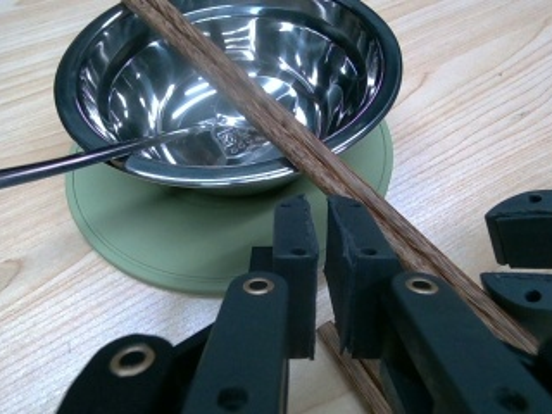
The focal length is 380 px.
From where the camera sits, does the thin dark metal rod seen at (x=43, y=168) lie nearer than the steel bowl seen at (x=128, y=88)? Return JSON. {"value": true}
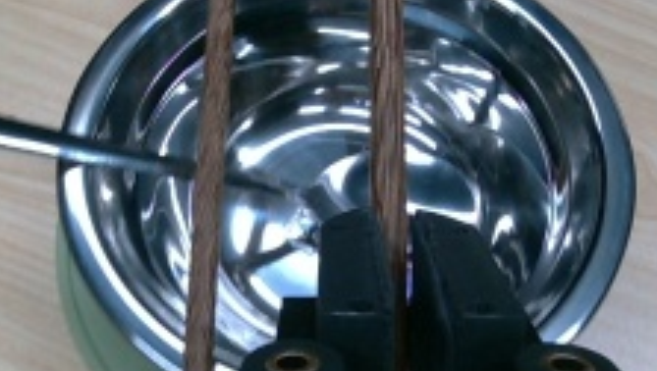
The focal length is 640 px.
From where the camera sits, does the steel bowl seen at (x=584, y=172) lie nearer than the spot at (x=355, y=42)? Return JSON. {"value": true}
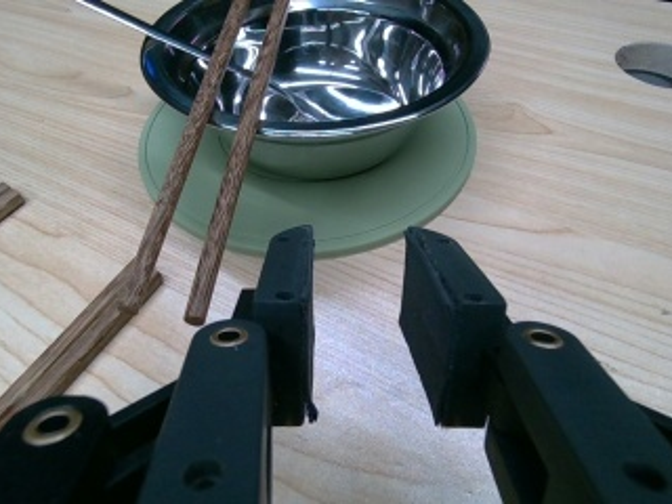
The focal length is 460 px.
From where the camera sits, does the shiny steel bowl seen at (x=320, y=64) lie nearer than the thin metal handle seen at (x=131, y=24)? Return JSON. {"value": false}
